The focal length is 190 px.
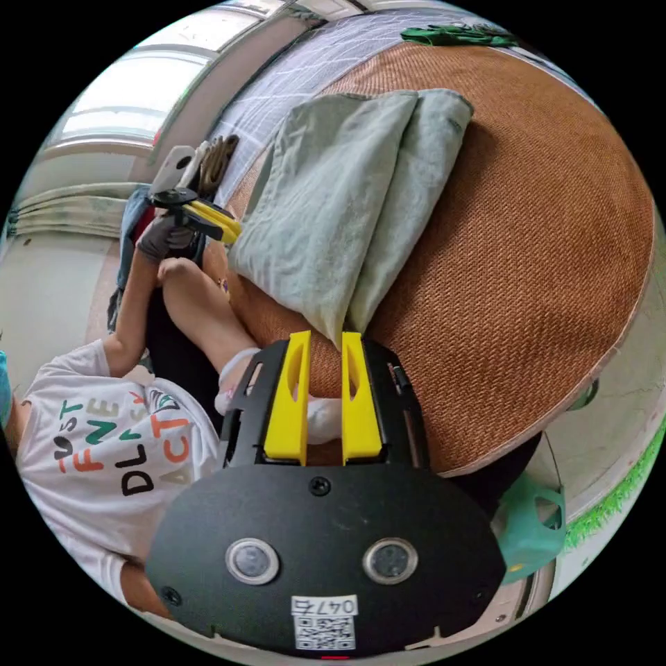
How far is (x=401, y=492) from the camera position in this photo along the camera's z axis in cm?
4.3

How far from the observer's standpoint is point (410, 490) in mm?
43

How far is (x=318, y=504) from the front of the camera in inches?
1.59

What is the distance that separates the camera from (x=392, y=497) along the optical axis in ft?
0.137
